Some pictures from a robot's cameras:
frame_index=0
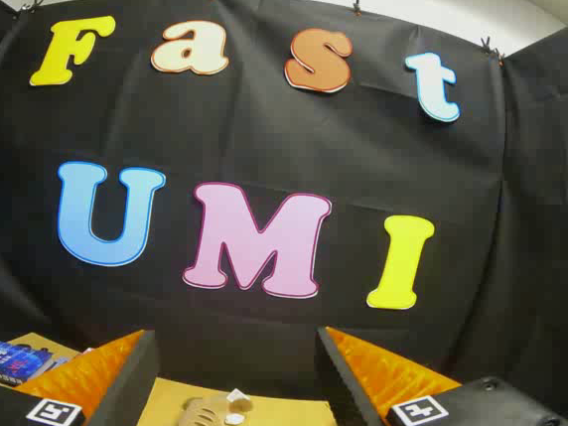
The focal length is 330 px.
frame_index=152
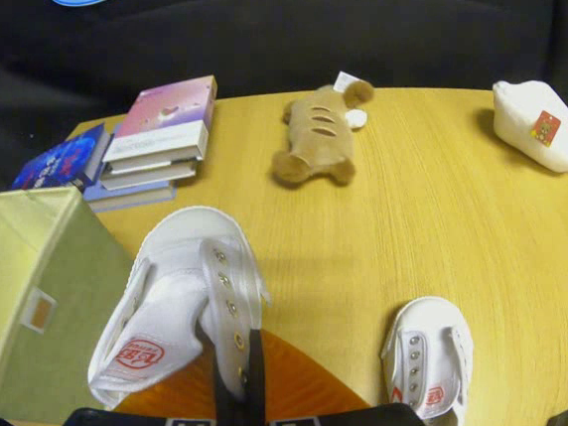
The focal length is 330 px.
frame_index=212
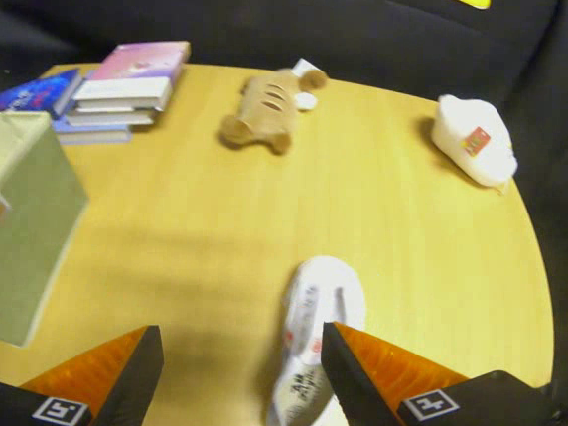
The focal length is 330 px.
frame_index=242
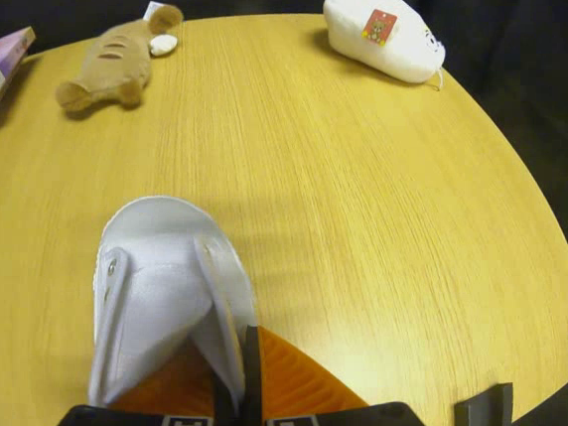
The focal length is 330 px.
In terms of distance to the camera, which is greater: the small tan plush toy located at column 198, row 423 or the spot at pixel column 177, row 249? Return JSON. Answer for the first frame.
{"result": "spot at pixel column 177, row 249"}
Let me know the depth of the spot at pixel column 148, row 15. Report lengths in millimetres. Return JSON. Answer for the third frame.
{"result_mm": 590}
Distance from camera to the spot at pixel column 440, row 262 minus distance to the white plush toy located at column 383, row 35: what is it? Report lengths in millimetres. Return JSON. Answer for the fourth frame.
{"result_mm": -62}
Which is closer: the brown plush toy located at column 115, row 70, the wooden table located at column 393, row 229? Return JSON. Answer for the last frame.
{"result": "wooden table"}
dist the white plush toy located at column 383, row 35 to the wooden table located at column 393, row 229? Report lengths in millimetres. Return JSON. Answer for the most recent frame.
{"result_mm": 261}
